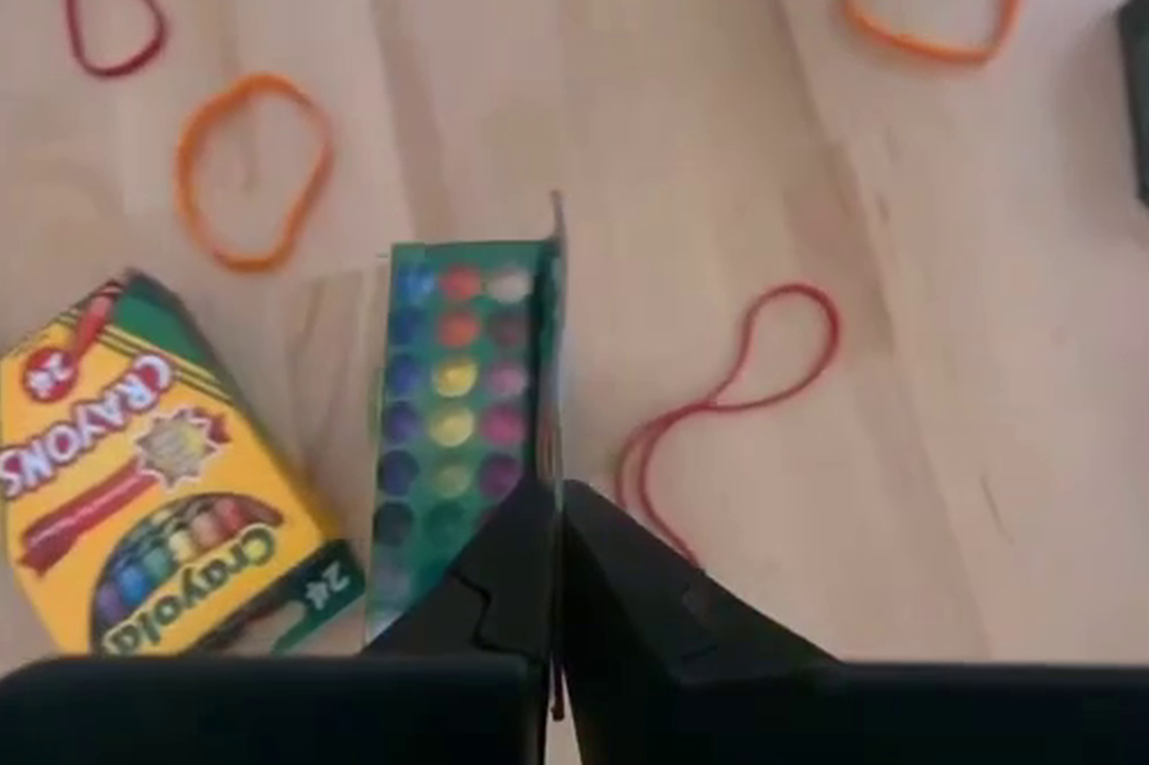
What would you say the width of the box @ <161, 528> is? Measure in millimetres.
Around 73 millimetres, I'd say.

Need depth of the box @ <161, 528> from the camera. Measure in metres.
About 0.195 metres from the camera.

